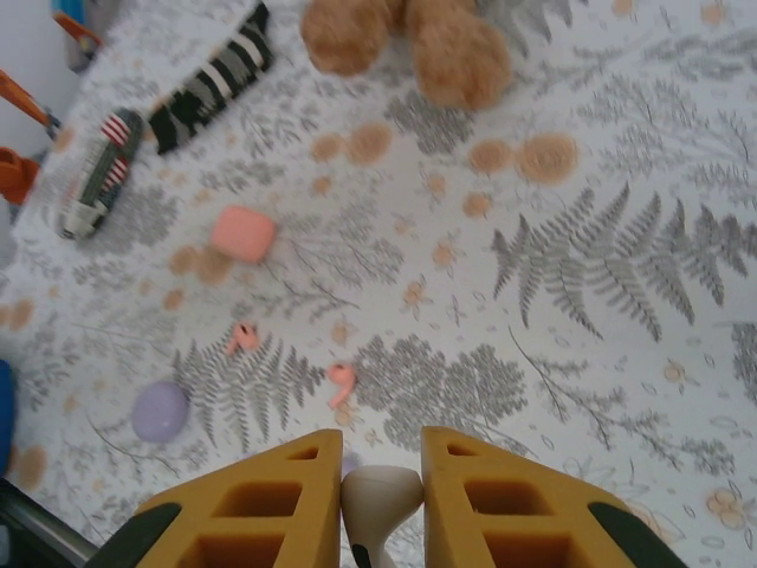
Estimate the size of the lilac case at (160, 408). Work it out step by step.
True size ≈ 4.8 cm
Edges: (152, 441), (167, 382)
Size in the image = √((167 - 152)² + (441 - 382)²) = 61 px
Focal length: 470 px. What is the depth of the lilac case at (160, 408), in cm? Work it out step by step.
Distance = focal length · true size / size in the image = 470 · 4.8 / 61 = 37.0 cm
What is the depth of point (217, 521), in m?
0.060
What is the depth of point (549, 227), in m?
0.308
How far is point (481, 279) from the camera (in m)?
0.316
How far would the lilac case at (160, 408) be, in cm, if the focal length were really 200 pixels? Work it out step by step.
Distance = focal length · true size / size in the image = 200 · 4.8 / 61 = 15.7 cm
